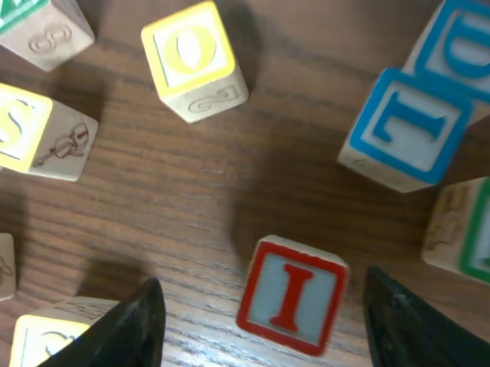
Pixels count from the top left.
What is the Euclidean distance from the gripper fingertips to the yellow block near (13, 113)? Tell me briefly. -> 11 centimeters, roughly.
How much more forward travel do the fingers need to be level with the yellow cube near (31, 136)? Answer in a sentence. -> That'd be 5 centimeters.
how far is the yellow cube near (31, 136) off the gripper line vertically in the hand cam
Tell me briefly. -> Looks like 4 centimeters up.
